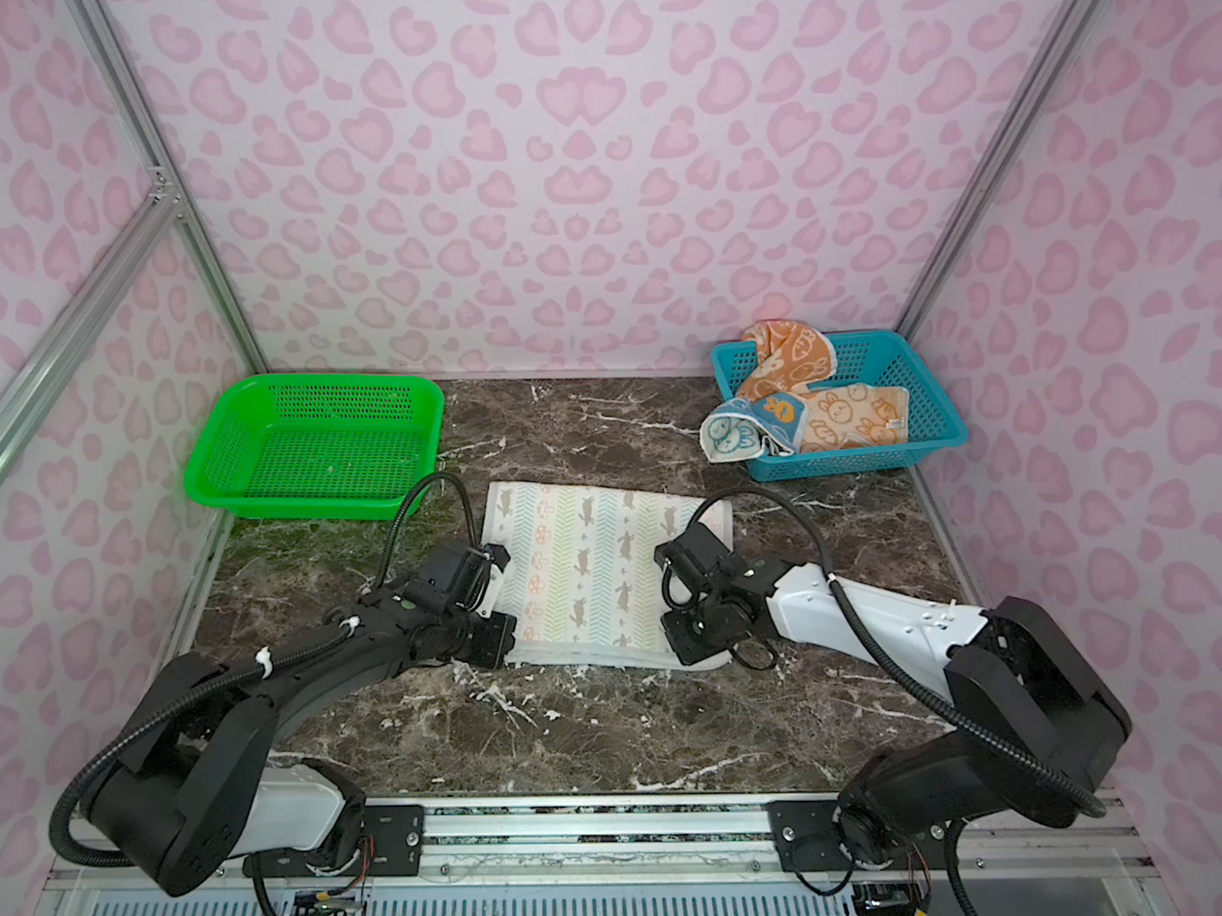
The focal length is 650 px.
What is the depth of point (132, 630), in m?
0.885
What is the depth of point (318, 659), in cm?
52.7
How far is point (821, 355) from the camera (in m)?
1.131
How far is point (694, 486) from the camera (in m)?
1.067
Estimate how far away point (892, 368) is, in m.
1.148
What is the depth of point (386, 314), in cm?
115.9
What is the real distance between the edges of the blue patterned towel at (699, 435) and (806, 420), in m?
0.237
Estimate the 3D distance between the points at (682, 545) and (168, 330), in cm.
81.3
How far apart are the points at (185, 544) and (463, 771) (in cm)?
57.1
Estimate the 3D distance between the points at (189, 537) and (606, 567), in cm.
66.1
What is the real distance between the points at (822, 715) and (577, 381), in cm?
67.4
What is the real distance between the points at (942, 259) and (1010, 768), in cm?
85.1
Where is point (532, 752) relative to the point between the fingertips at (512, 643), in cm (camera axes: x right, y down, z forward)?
2.8, 11.7, -5.7
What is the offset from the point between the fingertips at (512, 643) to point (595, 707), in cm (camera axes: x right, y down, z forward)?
11.0, 7.5, -2.6
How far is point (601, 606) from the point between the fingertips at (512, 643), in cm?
14.2
